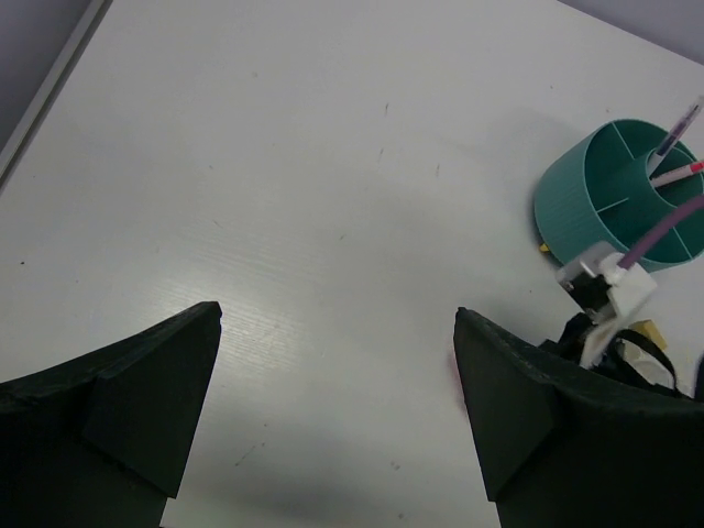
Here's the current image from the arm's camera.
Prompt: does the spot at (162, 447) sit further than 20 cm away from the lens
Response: nope

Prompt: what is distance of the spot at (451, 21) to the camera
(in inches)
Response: That's 20 in.

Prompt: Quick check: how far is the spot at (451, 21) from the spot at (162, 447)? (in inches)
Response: Roughly 22 in.

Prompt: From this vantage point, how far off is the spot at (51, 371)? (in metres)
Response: The camera is 0.09 m from the spot at (51, 371).

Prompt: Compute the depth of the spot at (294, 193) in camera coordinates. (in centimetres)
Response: That's 42 cm.

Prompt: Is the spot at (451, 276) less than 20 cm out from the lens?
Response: nope

